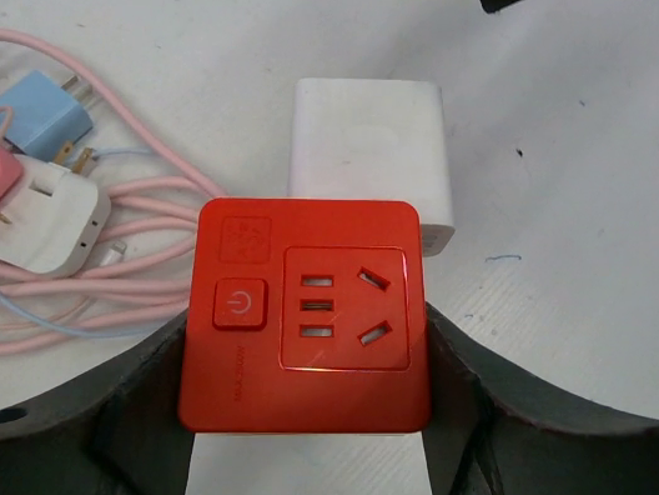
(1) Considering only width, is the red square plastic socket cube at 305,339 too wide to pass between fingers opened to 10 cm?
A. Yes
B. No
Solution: B
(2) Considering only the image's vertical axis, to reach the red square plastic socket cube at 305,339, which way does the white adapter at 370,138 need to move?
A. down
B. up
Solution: A
